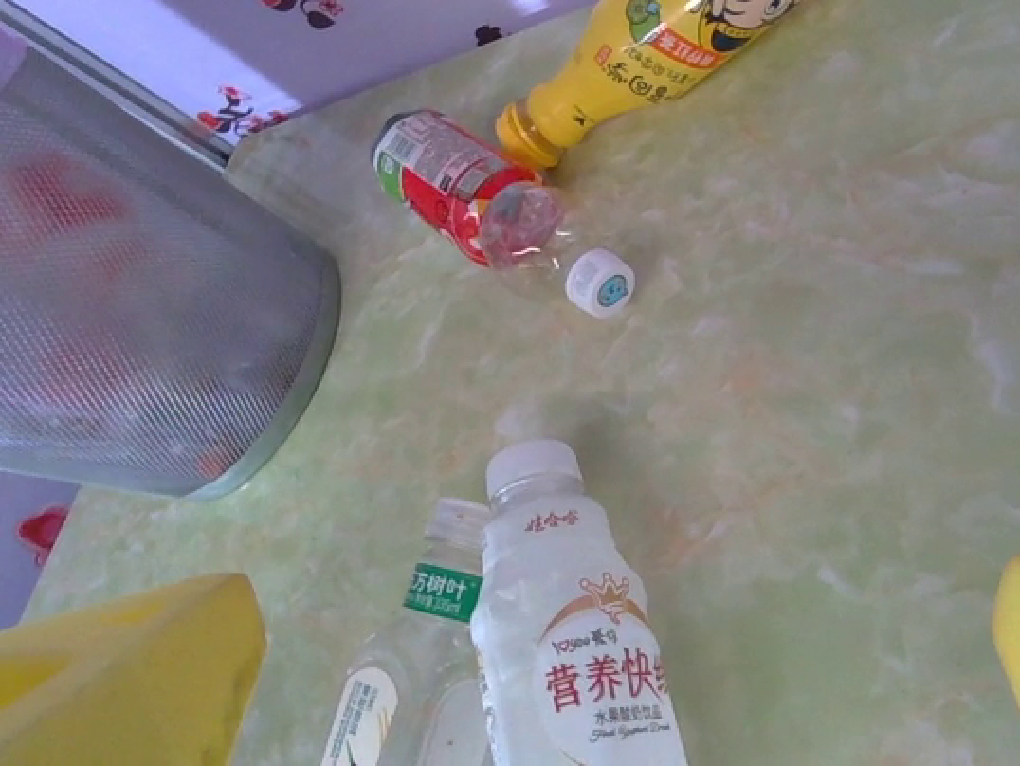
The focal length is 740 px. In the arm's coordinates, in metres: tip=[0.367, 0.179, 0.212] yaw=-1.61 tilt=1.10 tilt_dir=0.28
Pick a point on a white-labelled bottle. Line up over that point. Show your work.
White-labelled bottle: pixel (571, 634)
Spot straight below the gripper: (958, 708)
Gap right in the picture ≈ -0.104 m
Gap up in the picture ≈ 0.024 m
Picture right, in the arm's axes = (cos(yaw), sin(yaw)) = (cos(-1.61), sin(-1.61)) = (-0.039, -0.999)
Picture up, in the arm's axes = (-sin(yaw), cos(yaw)) = (0.999, -0.039)
Move = gap right × picture right + gap up × picture up = -0.104 × (-0.039, -0.999) + 0.024 × (0.999, -0.039) = (0.028, 0.103) m
New position = tip + move = (0.367, 0.179) + (0.028, 0.103) = (0.395, 0.282) m
Distance to move = √(0.028² + 0.103²) = 0.107 m
Lined up already (within 0.02 m)? 0.107 ≥ 0.02, so no
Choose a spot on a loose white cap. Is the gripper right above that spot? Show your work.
Loose white cap: pixel (603, 283)
Spot straight below the gripper: (958, 708)
Gap right in the picture ≈ -0.105 m
Gap up in the picture ≈ 0.182 m
Picture right, in the arm's axes = (cos(yaw), sin(yaw)) = (cos(-1.61), sin(-1.61)) = (-0.039, -0.999)
Picture up, in the arm's axes = (-sin(yaw), cos(yaw)) = (0.999, -0.039)
Move = gap right × picture right + gap up × picture up = -0.105 × (-0.039, -0.999) + 0.182 × (0.999, -0.039) = (0.186, 0.098) m
New position = tip + move = (0.367, 0.179) + (0.186, 0.098) = (0.553, 0.277) m
Distance to move = √(0.186² + 0.098²) = 0.210 m
Lined up (within 0.02 m)? 0.210 ≥ 0.02, so no
